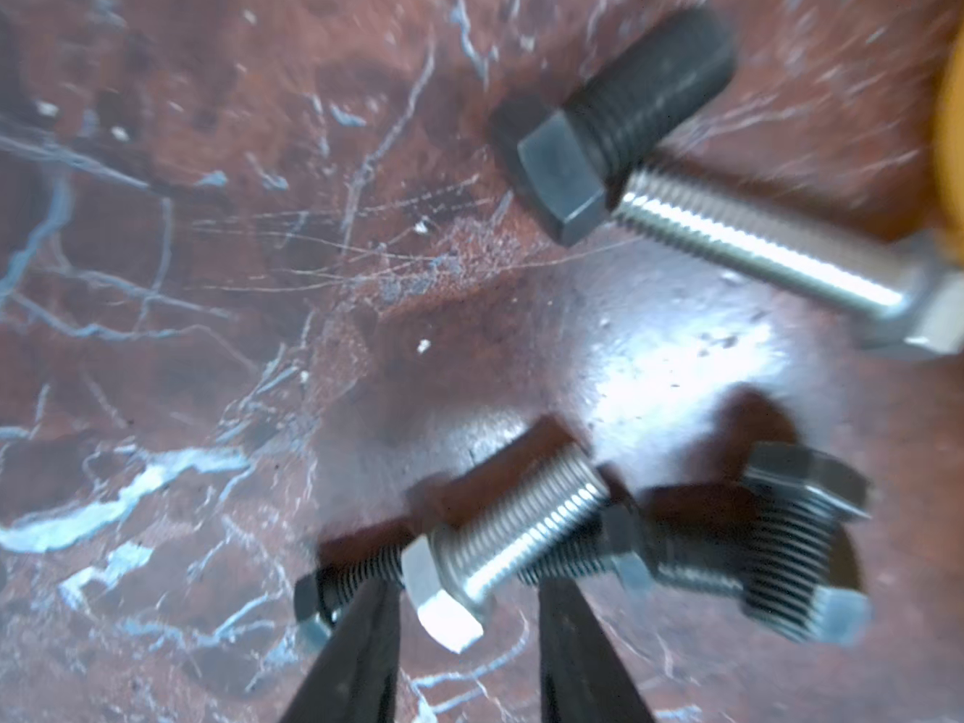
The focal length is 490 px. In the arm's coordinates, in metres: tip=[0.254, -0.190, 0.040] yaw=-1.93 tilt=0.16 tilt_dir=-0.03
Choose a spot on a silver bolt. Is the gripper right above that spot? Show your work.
Silver bolt: at (458, 563)
Going straight down, the gripper lands at: (473, 517)
Offset right in the image ≈ -0.003 m
Offset up in the image ≈ -0.009 m
Image right, in the arm's axes = (cos(yaw), sin(yaw)) = (cos(-1.93), sin(-1.93)) = (-0.352, -0.936)
Image up, in the arm's axes = (-sin(yaw), cos(yaw)) = (0.936, -0.352)
Move = offset right × image right + offset up × image up = -0.003 × (-0.352, -0.936) + (-0.009) × (0.936, -0.352) = (-0.007, 0.006) m
Target = tip + move = (0.254, -0.190) + (-0.007, 0.006) = (0.247, -0.184) m
Length of the move = √((-0.007)² + 0.006²) = 0.009 m
Lined up (within 0.02 m)? 0.009 < 0.02, so yes
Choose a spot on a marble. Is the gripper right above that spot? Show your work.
Marble: at (178, 298)
Going straight down, the gripper lands at: (473, 517)
Offset right in the image ≈ -0.070 m
Offset up in the image ≈ 0.049 m
Image right, in the arm's axes = (cos(yaw), sin(yaw)) = (cos(-1.93), sin(-1.93)) = (-0.352, -0.936)
Image up, in the arm's axes = (-sin(yaw), cos(yaw)) = (0.936, -0.352)
Move = offset right × image right + offset up × image up = -0.070 × (-0.352, -0.936) + 0.049 × (0.936, -0.352) = (0.071, 0.048) m
Target = tip + move = (0.254, -0.190) + (0.071, 0.048) = (0.325, -0.142) m
Length of the move = √(0.071² + 0.048²) = 0.086 m
Lined up (within 0.02 m)? 0.086 ≥ 0.02, so no
